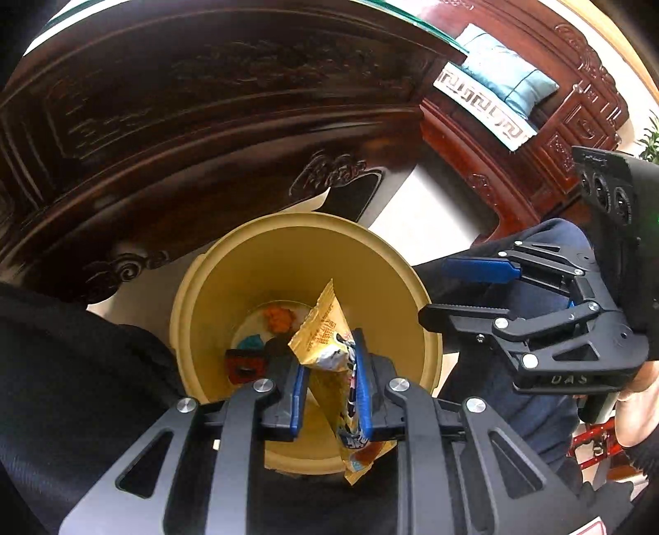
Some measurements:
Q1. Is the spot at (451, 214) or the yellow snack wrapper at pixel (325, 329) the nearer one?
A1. The yellow snack wrapper at pixel (325, 329)

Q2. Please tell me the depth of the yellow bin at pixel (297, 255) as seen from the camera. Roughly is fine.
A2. About 0.35 meters

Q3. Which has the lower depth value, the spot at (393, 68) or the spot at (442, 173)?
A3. The spot at (393, 68)

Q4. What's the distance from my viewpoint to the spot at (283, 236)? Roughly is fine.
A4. About 0.30 meters

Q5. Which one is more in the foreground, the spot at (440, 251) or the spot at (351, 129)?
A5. The spot at (351, 129)

